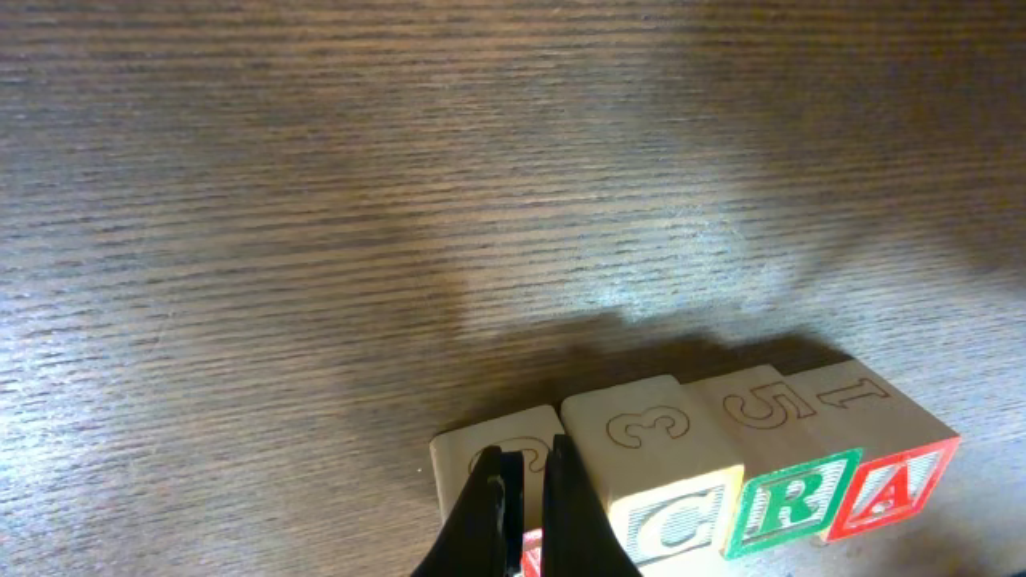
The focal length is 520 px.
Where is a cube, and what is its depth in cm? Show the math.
Position in the image: (909, 443)
Opposite edges: (864, 366), (897, 521)
Apparent size = sqrt((897 - 864)^2 + (521 - 366)^2) = 158 px
Physical size ≈ 4.0 cm
Depth = focal length * physical size / apparent size = 520 * 4.0 / 158 = 13.2 cm
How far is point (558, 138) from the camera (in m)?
0.093
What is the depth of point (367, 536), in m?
0.130
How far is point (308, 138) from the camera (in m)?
0.082
